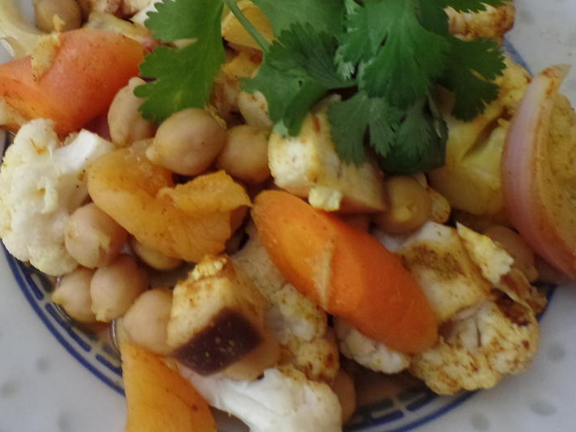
How far should the jaws open to grab the chickpea at 187,141 (cm)?

1.2cm

Width across the cauliflower floret at 470,308, please. Report lengths in cm.

3.1cm

What's the span of the orange carrot piece at 345,272 along its longest direction (cm)?

4.1cm

